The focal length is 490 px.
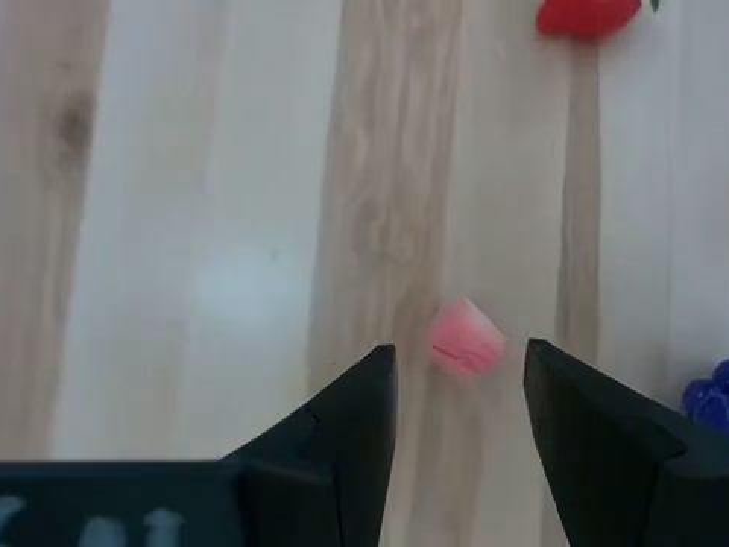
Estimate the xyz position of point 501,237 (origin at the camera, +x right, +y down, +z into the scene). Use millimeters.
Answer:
(52, -13, 180)

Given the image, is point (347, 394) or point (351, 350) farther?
point (351, 350)

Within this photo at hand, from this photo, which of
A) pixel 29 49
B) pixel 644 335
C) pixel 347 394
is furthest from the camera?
pixel 29 49

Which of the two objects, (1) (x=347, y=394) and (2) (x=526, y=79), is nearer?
(1) (x=347, y=394)

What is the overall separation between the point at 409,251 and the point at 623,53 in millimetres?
114

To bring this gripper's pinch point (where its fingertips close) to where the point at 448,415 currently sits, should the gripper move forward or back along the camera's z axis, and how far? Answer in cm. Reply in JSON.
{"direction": "forward", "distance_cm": 6.9}

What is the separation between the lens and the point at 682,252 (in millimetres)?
175

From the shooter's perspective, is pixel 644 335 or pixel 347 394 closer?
pixel 347 394

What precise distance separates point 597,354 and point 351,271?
0.316ft

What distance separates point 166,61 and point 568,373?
0.606 ft

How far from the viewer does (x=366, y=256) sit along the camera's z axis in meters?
0.18

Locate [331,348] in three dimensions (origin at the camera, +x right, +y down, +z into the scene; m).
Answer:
(-0.011, 0.027, 0.182)

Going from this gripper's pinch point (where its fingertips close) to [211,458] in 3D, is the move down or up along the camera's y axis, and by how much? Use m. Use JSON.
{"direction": "down", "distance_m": 0.046}

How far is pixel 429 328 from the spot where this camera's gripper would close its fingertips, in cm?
7.2

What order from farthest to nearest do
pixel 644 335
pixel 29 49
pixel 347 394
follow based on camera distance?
pixel 29 49 → pixel 644 335 → pixel 347 394

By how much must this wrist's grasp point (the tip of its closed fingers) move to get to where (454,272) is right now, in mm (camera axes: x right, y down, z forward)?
(13, -21, 73)

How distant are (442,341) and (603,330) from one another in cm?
6.5

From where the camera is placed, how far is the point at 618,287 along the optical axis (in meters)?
0.18

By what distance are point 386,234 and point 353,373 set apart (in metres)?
0.10

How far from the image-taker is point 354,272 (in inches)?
7.21

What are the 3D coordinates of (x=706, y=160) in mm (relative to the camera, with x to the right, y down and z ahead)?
(132, -44, 177)

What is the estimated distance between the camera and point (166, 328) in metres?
0.19

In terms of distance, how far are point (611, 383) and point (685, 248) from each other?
12.9 centimetres

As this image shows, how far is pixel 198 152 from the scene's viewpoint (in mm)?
191

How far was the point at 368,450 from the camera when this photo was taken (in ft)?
0.24

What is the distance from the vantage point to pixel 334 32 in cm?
19.1

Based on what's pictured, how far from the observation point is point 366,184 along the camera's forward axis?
186 millimetres
